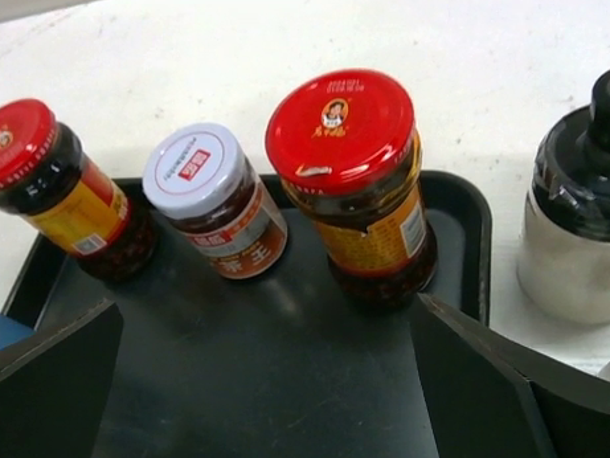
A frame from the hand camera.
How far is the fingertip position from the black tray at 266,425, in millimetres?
181 millimetres
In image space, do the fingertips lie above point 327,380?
yes
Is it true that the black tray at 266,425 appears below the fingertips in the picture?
yes
